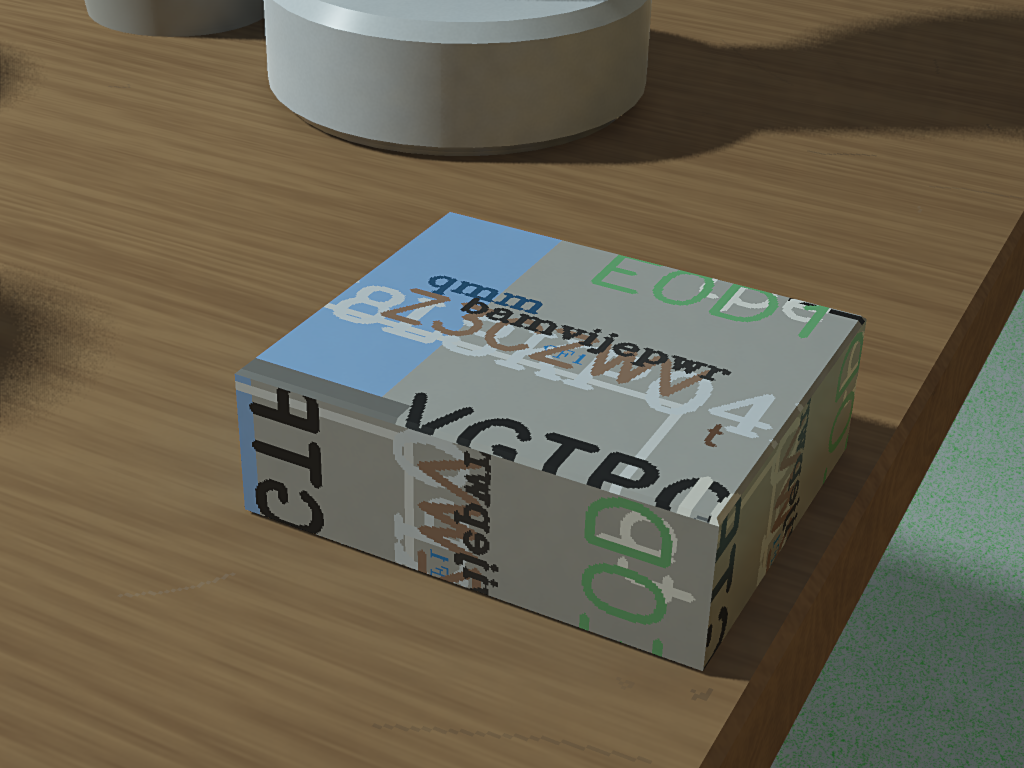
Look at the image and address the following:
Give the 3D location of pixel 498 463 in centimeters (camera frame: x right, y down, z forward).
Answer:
(-0.2, 1.2, 24.6)

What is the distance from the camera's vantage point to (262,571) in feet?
0.871

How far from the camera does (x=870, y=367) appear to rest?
0.326 meters

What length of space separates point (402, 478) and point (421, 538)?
0.011 metres

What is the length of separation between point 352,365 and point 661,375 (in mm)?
51

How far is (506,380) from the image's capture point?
0.263 meters

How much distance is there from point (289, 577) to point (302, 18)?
18.8 cm

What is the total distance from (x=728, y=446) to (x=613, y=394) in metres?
0.022

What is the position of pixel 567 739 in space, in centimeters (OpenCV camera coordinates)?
(0.8, 5.1, 23.4)

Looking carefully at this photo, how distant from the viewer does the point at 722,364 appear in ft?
0.883

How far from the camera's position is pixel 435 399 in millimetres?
258

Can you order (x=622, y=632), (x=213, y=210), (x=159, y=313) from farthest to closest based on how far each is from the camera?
(x=213, y=210) > (x=159, y=313) > (x=622, y=632)

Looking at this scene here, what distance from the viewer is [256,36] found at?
1.586 ft

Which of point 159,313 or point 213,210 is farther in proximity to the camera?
point 213,210

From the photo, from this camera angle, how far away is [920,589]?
4.120ft

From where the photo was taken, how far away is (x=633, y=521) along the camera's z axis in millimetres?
239

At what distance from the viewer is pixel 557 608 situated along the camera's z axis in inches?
10.01

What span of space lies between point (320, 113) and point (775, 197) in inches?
4.61

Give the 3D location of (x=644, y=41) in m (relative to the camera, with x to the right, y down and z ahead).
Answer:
(0.035, -0.091, 0.430)

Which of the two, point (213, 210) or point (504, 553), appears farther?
point (213, 210)

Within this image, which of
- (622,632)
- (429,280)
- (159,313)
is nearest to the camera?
(622,632)

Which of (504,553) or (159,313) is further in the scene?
(159,313)

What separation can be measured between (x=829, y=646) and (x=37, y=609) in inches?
5.38
